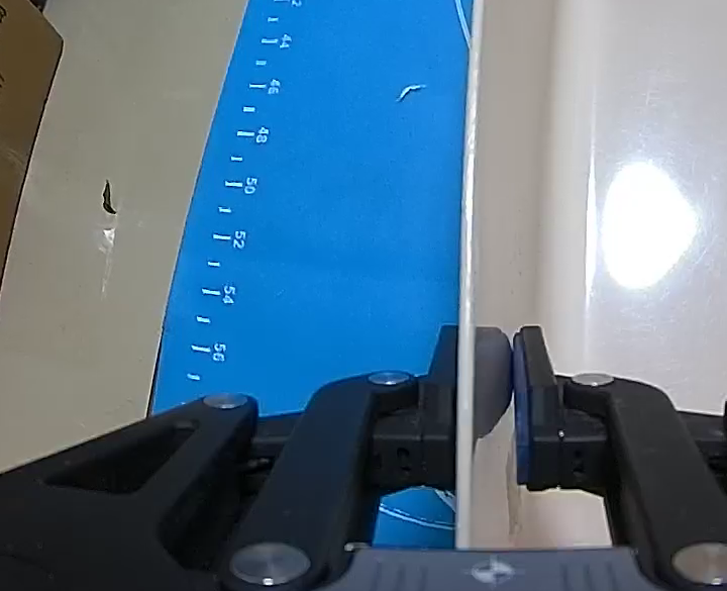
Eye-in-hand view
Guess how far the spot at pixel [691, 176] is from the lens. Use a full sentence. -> The range from the camera to the spot at pixel [691, 176] is 227 millimeters.
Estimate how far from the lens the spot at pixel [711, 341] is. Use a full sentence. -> From the viewpoint of this photo, the spot at pixel [711, 341] is 214 millimeters away.
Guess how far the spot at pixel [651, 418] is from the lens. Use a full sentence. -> Looking through the camera, the spot at pixel [651, 418] is about 88 millimeters away.
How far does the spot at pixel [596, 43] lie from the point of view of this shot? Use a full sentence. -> The distance between the lens and the spot at pixel [596, 43] is 243 millimeters.
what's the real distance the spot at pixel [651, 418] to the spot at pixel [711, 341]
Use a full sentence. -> The direct distance between the spot at pixel [651, 418] and the spot at pixel [711, 341] works out to 144 millimeters.
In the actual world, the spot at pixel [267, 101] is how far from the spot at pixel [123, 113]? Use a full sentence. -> The estimated distance from the spot at pixel [123, 113] to the spot at pixel [267, 101] is 648 millimeters.
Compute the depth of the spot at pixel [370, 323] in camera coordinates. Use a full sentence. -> The distance from the camera to the spot at pixel [370, 323] is 244 millimeters.
